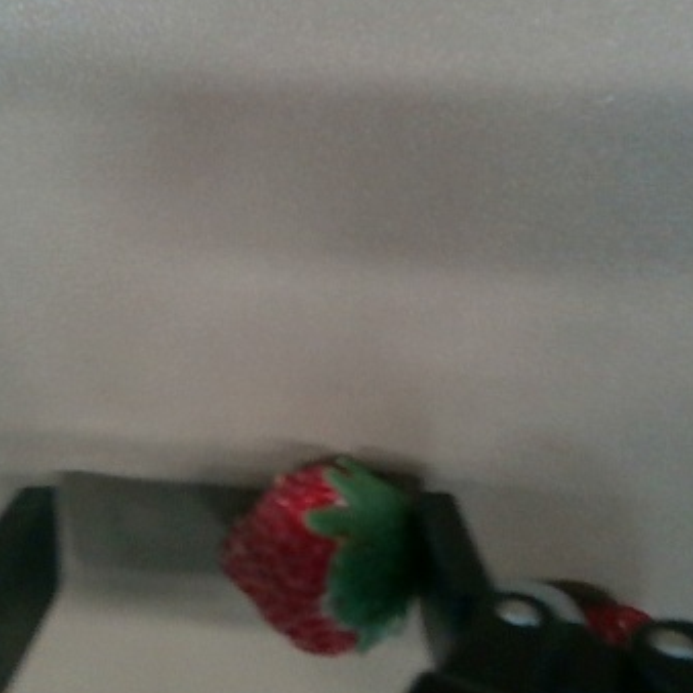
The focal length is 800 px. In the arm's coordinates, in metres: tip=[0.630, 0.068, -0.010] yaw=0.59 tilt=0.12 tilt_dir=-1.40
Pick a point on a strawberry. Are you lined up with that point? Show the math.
Strawberry: at (322, 550)
Spot straight below the gripper: (242, 523)
Error right in the image ≈ 0.017 m
Error up in the image ≈ 0.011 m (measured in the arm's xy plane; from this camera angle, the point appears below the landing spot)
Image right, in the arm's axes = (cos(yaw), sin(yaw)) = (cos(0.59), sin(0.59)) = (0.831, 0.556)
Image up, in the arm's axes = (-sin(yaw), cos(yaw)) = (-0.556, 0.831)
Move = error right · image right + error up · image up = 0.017 · (0.831, 0.556) + 0.011 · (-0.556, 0.831) = (0.008, 0.019) m
Target = tip + move = (0.630, 0.068) + (0.008, 0.019) = (0.638, 0.087) m
Distance to move = √(0.008² + 0.019²) = 0.021 m
Lined up (within 0.02 m)? 0.021 ≥ 0.02, so no
